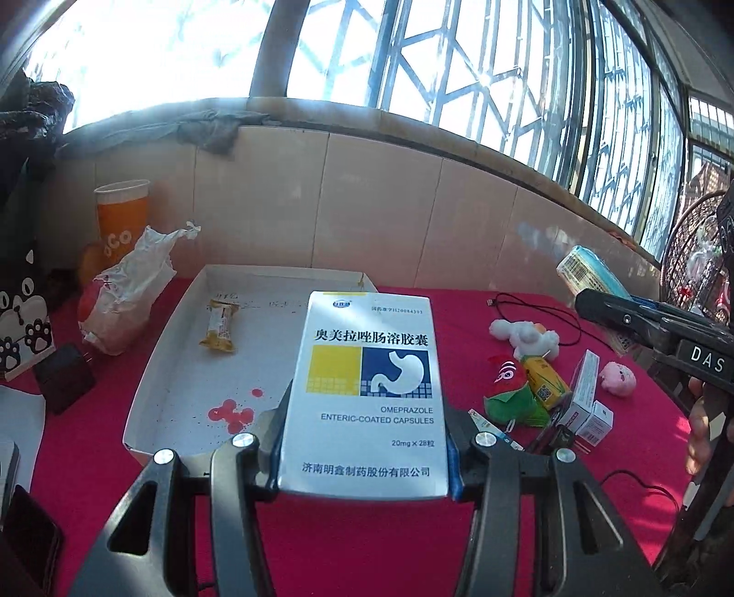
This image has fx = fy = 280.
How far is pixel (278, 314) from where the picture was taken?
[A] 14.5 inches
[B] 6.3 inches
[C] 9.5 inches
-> [A]
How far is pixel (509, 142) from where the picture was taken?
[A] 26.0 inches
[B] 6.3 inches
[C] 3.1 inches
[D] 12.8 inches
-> [A]
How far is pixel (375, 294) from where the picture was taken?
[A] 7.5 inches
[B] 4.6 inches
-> [B]
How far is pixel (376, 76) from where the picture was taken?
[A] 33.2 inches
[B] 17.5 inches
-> [B]
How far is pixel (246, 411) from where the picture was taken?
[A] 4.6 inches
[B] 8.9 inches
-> [B]
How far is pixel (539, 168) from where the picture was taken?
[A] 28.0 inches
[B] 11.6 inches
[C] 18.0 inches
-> [A]
